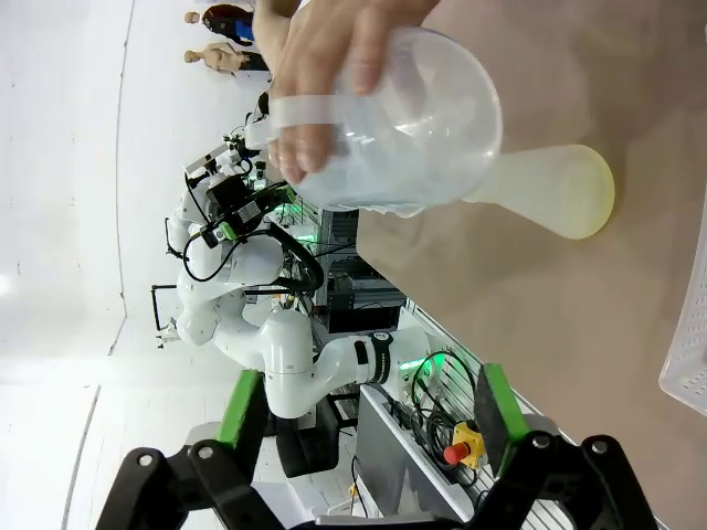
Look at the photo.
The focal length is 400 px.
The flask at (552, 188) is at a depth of 0.33 m.
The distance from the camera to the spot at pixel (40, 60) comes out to 3.16 m.
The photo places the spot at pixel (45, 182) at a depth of 3.60 m.
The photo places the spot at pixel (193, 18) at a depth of 3.71 m.
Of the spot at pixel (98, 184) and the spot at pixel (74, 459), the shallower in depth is the spot at pixel (74, 459).
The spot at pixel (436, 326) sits 0.93 m from the camera.
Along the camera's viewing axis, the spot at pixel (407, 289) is 0.79 m out.
